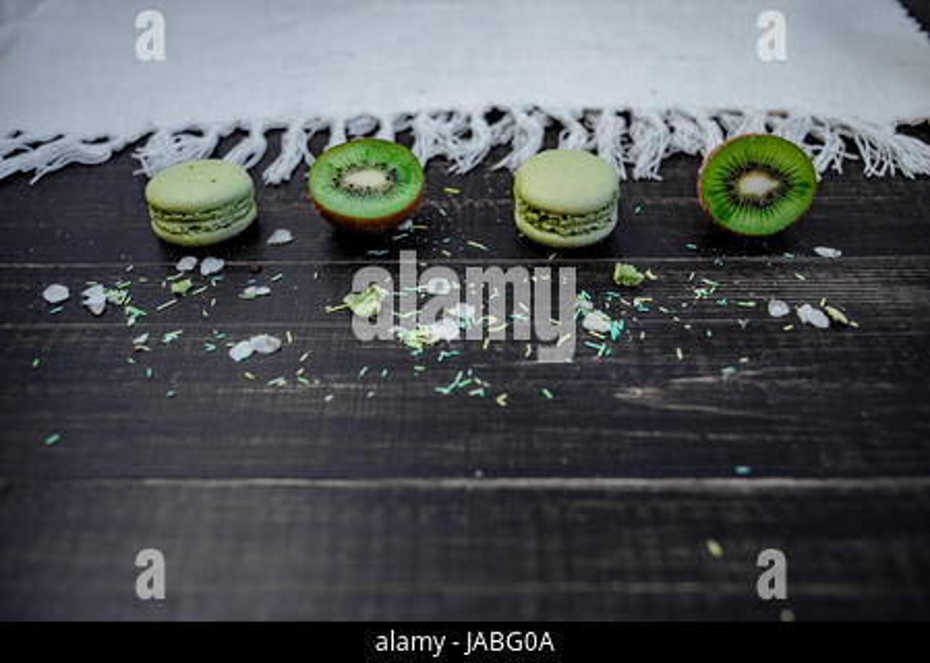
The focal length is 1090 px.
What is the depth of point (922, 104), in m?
0.533
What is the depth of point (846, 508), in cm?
36.2
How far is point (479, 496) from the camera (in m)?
0.367
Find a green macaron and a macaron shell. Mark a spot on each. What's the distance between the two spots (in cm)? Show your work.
Green macaron: at (201, 202), depth ≈ 44.8 cm
Macaron shell: at (199, 185), depth ≈ 45.4 cm
Offset in the image plane ≈ 0.8 cm
Depth offset = 45.4 - 44.8 = 0.6 cm
Distance = sqrt(offset in the image plane^2 + depth offset^2) = sqrt(0.8^2 + 0.6^2) = 1.0 cm
